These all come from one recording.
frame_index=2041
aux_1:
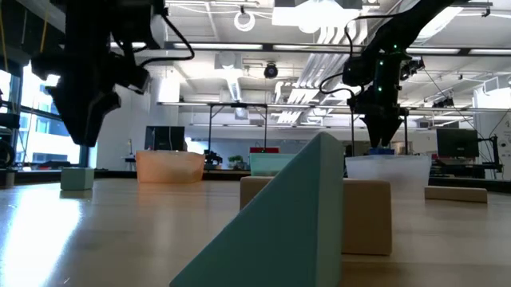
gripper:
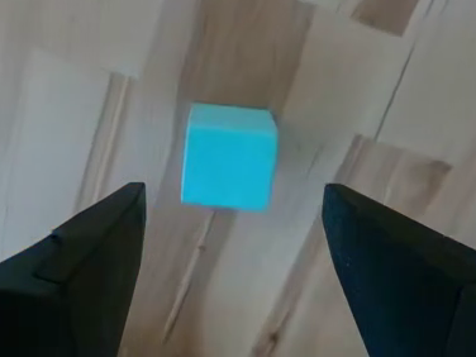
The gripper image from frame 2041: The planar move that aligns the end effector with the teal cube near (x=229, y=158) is 2 mm left and 1 mm up.
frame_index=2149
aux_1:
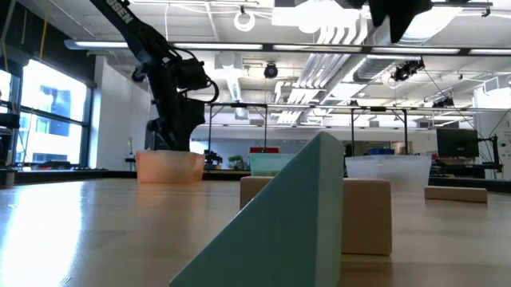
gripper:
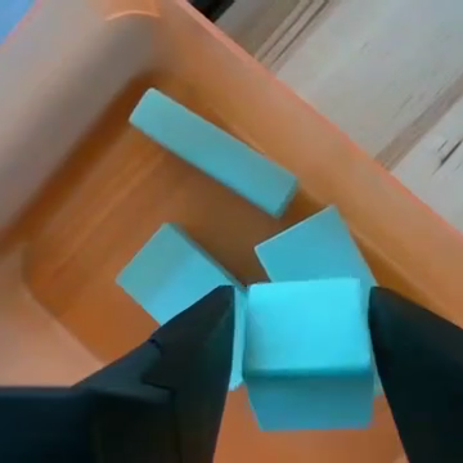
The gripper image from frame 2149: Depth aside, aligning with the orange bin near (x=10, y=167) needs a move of 98 mm left and 29 mm up.
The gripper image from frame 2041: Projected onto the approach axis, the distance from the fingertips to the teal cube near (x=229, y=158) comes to 27 mm.
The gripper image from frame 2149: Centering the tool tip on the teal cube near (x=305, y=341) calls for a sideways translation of 2 mm left.
